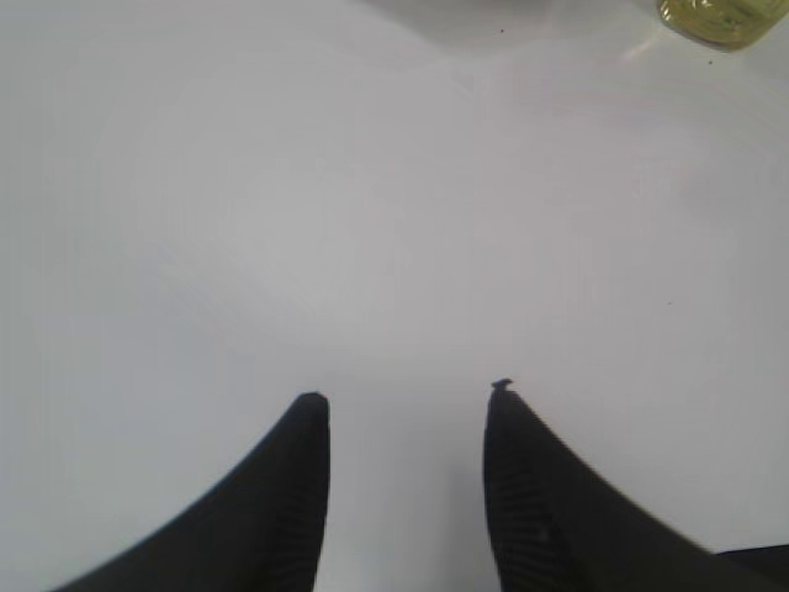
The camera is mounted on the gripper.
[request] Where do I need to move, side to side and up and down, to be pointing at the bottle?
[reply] 168mm right; 81mm up.
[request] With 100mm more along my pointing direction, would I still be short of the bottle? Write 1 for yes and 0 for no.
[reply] 1
